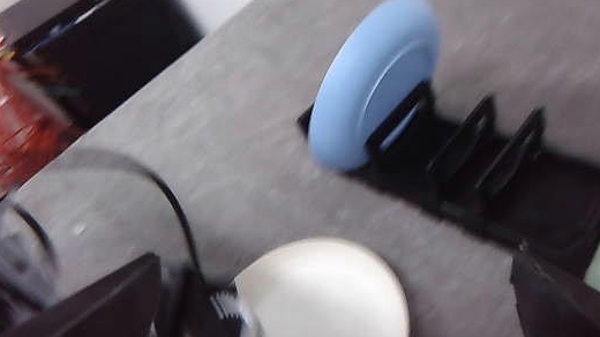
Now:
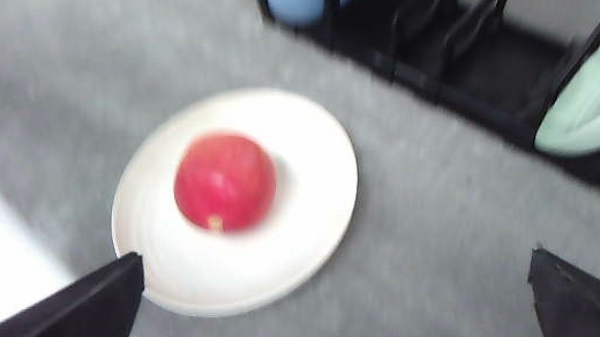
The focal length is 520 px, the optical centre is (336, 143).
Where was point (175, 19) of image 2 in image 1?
[248, 171]
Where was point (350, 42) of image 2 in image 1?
[397, 183]
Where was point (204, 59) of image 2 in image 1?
[271, 207]
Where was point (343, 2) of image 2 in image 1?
[386, 146]
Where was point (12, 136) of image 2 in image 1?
hidden
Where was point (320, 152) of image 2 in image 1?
[374, 297]
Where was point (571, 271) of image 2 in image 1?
on the gripper
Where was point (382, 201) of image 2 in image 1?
out of view
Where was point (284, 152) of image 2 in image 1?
[341, 298]
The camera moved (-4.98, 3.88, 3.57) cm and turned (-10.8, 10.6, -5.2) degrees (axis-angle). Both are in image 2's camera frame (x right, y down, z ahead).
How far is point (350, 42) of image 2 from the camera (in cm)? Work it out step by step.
Same point in image 1: (397, 183)
Lens distortion: small
With the camera's turn undone = (397, 183) rotated by (10.8, -10.6, 5.2) degrees = (301, 86)
Disparity in x = 301 - 350 = -49 px
Pixels from centre = 301 - 336 = -35 px
Depth = (focal length * move right - pixels from centre * move ahead) / disparity = (520 * (-4.98) - (-35) * 3.57) / (-49) = (-2589.6 - (-124.95)) / (-49) = -2464.65 / (-49) = 50.3 cm
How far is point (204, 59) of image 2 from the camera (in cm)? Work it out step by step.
Same point in image 1: (271, 207)
Lens distortion: small
With the camera's turn undone = (271, 207) rotated by (10.8, -10.6, 5.2) degrees = (169, 98)
Disparity in y = 98 - 59 = 39 px
Pixels from centre = 98 - 143 = -45 px
Depth = (focal length * move down - pixels from centre * move ahead) / disparity = (520 * 3.88 - (-45) * 3.57) / 39 = (2017.6 - (-160.65)) / 39 = 2178.25 / 39 = 55.9 cm
